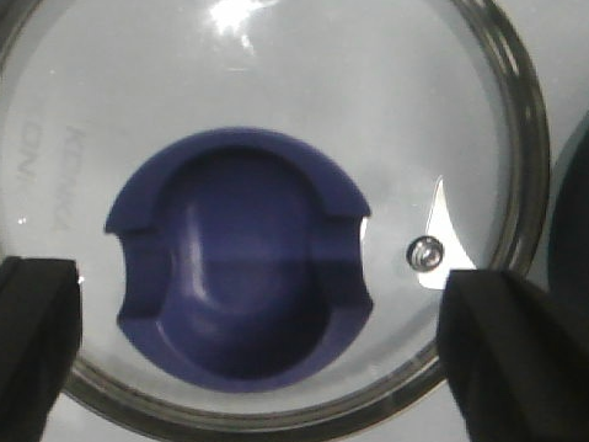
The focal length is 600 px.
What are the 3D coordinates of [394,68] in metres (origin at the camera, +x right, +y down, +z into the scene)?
(0.028, -0.044, 0.172)

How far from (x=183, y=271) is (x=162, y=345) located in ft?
0.05

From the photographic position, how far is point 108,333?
0.20 m

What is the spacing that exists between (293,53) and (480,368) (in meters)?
0.11

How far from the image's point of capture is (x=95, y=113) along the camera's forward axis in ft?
0.57

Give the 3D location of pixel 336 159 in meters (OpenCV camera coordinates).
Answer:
(0.013, -0.018, 0.181)

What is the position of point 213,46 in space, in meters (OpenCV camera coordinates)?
(-0.023, -0.049, 0.168)

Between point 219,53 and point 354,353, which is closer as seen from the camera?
point 219,53

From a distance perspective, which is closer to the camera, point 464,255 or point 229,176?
point 229,176

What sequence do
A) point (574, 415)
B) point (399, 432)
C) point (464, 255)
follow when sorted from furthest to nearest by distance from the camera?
point (399, 432)
point (464, 255)
point (574, 415)

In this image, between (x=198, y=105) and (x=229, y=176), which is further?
(x=198, y=105)

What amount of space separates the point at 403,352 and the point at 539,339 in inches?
4.61

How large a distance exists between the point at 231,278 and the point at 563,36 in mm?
115

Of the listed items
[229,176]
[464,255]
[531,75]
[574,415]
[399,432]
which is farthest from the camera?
[399,432]

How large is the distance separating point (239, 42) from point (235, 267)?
2.66 inches

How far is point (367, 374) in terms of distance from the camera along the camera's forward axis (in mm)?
209

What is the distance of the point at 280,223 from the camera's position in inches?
5.28

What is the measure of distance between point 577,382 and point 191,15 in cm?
13.0

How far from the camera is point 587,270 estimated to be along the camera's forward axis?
0.17m

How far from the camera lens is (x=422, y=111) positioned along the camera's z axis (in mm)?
177

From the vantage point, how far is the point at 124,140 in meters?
0.18

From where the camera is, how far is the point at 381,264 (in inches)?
7.64

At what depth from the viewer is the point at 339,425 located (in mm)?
210
